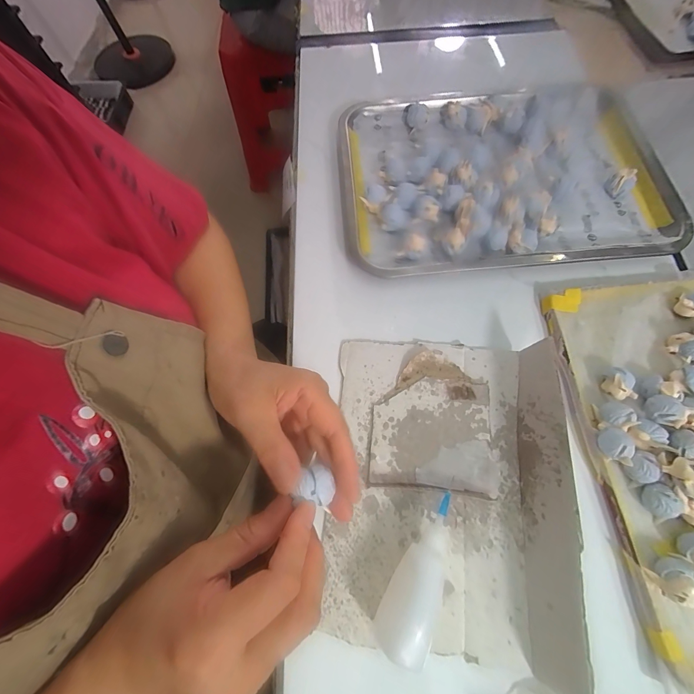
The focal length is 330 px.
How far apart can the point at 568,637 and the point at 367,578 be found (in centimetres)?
13.2

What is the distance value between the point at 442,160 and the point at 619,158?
20.6 cm

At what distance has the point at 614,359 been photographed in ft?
0.987

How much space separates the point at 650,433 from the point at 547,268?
0.169 m

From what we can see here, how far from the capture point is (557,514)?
231 millimetres

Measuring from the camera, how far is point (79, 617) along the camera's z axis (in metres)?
0.177

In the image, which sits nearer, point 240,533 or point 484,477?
point 240,533

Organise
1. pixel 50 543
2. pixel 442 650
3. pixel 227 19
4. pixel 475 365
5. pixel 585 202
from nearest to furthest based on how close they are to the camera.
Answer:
pixel 50 543 → pixel 442 650 → pixel 475 365 → pixel 585 202 → pixel 227 19

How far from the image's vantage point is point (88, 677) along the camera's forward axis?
0.558 ft

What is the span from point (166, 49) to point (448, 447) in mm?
2539

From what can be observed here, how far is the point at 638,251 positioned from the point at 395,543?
37.1cm

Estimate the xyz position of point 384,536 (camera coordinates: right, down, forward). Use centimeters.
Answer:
(3.1, 15.0, 26.4)

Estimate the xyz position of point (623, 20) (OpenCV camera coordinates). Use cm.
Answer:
(43.6, -51.2, 49.8)

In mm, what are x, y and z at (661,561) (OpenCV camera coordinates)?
(230, 156, 236)

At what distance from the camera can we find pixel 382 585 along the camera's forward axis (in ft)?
0.827

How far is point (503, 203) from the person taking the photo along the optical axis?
0.349m

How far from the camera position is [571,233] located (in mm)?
357

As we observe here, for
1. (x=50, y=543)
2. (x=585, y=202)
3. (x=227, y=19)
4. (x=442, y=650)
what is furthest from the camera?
(x=227, y=19)

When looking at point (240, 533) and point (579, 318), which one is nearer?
point (240, 533)

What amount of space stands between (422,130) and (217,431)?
41.9 cm

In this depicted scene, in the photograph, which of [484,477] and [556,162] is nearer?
[484,477]

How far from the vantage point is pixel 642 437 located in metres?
0.259

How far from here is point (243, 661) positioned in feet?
0.490
